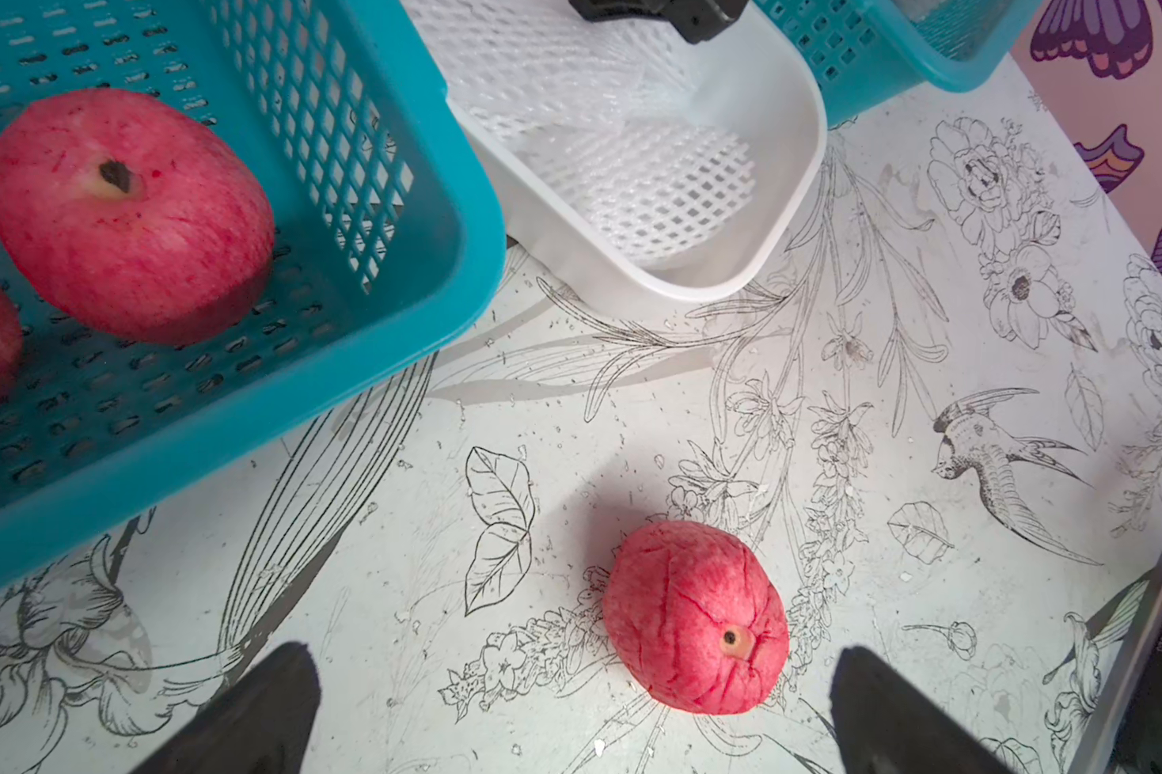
[request] Width of the bare red apple please.
Options: 18.0 cm | 7.3 cm | 11.5 cm
[reply] 7.3 cm
[request] How far does the camera sit from the bare red apple?
Options: 19.2 cm | 10.4 cm
[reply] 19.2 cm
